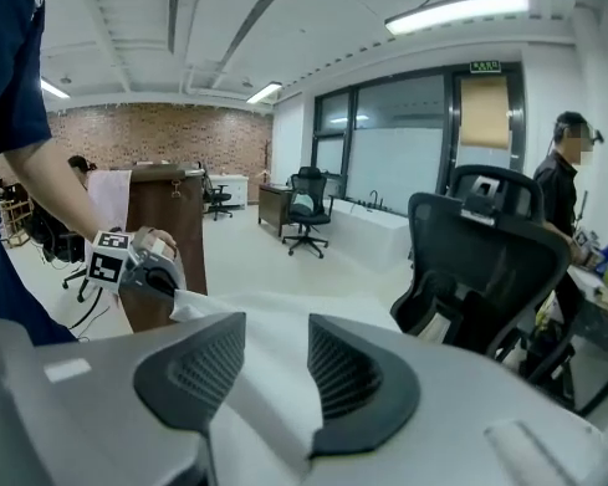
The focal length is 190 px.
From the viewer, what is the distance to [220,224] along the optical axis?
3112 mm

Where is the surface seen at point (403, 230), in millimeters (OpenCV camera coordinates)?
(1240, -135, 2230)

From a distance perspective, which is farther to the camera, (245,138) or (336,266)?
(245,138)

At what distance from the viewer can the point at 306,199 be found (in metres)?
2.41

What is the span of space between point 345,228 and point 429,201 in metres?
1.98

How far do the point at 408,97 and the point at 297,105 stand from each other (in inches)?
88.91

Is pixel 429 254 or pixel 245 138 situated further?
pixel 245 138

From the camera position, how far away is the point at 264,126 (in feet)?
13.07

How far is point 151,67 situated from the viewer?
1.57 metres

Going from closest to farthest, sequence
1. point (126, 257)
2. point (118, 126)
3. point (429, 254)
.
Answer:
point (126, 257)
point (429, 254)
point (118, 126)

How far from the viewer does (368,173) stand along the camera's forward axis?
2.89 meters

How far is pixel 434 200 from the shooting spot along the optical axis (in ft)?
1.72

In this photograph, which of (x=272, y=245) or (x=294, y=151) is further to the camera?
(x=294, y=151)

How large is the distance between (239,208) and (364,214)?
111.45 inches

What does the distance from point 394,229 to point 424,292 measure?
1509mm

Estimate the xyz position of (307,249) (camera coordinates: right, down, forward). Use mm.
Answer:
(54, 87, 2606)

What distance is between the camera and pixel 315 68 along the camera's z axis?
251.2 centimetres

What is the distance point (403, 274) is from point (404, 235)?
483 millimetres

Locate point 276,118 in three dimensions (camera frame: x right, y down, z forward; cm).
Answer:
(-61.1, -305.3, 397.0)

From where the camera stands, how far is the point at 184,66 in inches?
67.76

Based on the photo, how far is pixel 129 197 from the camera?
46.8cm

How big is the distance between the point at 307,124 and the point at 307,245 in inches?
101.49

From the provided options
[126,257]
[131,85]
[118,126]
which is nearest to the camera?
[126,257]
